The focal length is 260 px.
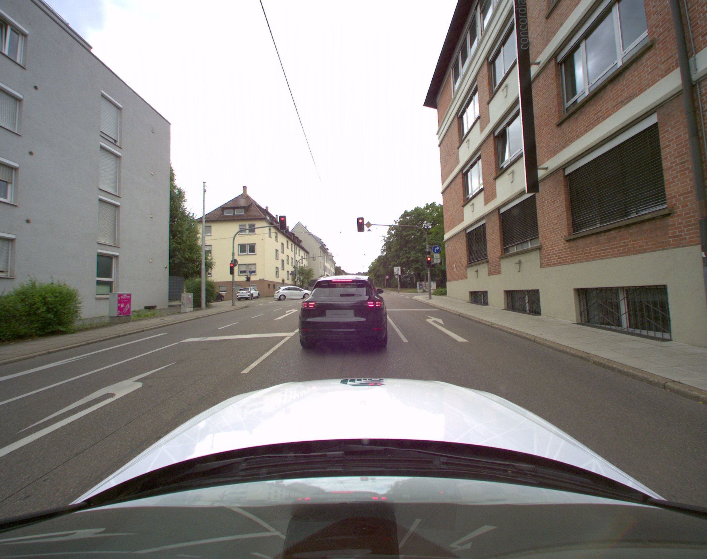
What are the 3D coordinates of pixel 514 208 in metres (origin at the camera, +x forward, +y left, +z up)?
(11.19, -6.60, 2.89)

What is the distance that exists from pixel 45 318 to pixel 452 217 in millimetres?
20031

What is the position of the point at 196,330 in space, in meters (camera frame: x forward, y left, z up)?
(9.59, 5.86, -1.88)

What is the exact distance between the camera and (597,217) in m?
7.30

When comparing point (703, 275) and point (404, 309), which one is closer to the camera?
point (703, 275)

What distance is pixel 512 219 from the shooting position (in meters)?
11.3

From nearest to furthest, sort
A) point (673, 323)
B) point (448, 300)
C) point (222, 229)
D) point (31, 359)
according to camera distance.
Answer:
1. point (673, 323)
2. point (31, 359)
3. point (448, 300)
4. point (222, 229)

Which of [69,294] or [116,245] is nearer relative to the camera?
[69,294]

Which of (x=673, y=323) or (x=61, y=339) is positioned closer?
(x=673, y=323)

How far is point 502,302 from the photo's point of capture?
12.1m

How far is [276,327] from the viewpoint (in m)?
9.00

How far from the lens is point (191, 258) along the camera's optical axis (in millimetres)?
19960

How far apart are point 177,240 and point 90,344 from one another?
13223mm

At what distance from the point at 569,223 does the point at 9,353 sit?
15797mm

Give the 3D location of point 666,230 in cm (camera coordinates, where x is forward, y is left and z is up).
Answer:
(556, -648, 98)

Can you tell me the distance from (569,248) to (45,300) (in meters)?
16.8

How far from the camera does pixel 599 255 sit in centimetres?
713

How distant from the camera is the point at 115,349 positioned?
22.9 feet

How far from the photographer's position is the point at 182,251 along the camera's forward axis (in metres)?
19.3

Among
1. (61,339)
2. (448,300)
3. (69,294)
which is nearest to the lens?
(61,339)

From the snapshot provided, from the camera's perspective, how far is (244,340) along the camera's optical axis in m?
7.00

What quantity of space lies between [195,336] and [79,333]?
15.4ft

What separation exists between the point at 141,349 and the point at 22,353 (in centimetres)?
313
